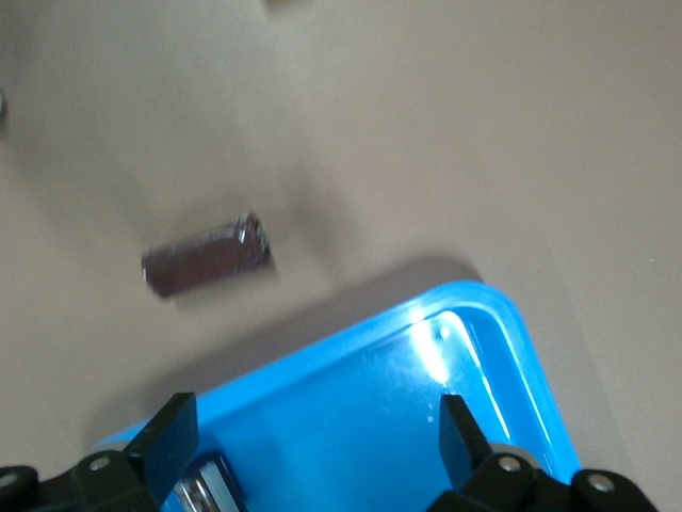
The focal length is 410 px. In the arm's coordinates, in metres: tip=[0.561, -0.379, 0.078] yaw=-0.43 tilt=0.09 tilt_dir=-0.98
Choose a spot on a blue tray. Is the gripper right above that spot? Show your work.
Blue tray: at (330, 429)
Where the gripper would land: (316, 365)
Error right in the image ~ 0.008 m
Error up in the image ~ -0.054 m
Image right, in the arm's axes = (cos(yaw), sin(yaw)) = (cos(-0.43), sin(-0.43)) = (0.909, -0.417)
Image up, in the arm's axes = (-sin(yaw), cos(yaw)) = (0.417, 0.909)
Move = error right * image right + error up * image up = 0.008 * (0.909, -0.417) + (-0.054) * (0.417, 0.909) = (-0.015, -0.052) m
Target = tip + move = (0.561, -0.379) + (-0.015, -0.052) = (0.546, -0.431) m
Distance to move = sqrt((-0.015)**2 + (-0.052)**2) = 0.054 m
Lined up (within 0.02 m)? 0.054 >= 0.02, so no
